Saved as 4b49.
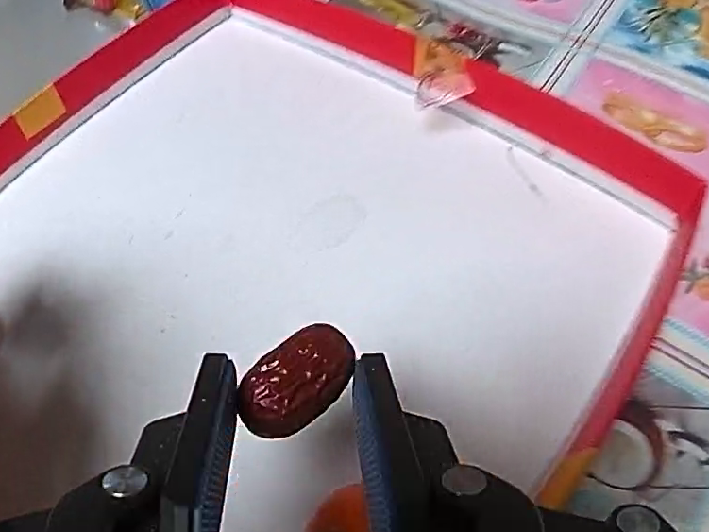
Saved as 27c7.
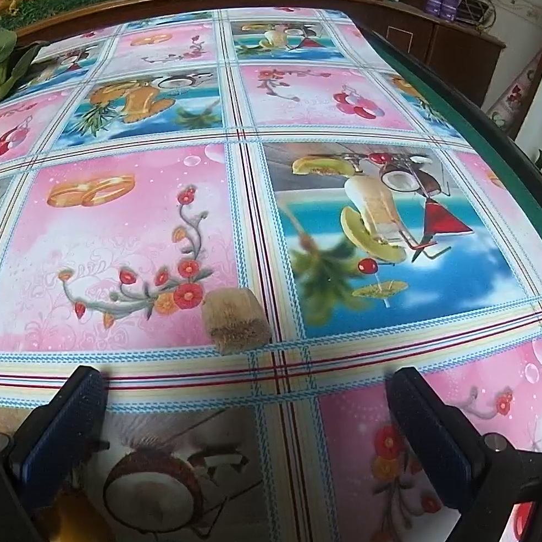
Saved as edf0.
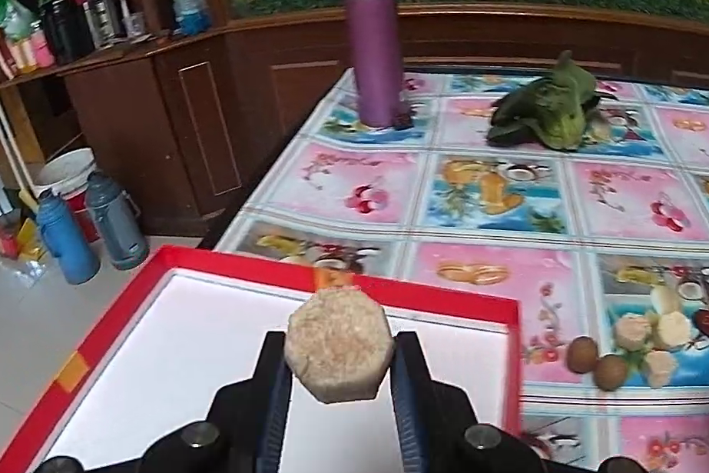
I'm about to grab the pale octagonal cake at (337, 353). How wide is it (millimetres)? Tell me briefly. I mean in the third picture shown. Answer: Just about 25 mm.
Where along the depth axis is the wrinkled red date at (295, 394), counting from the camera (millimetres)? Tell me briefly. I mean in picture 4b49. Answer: Estimated at 114 mm.
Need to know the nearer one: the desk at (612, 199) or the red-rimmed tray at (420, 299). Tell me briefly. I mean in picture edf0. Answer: Looks like the red-rimmed tray.
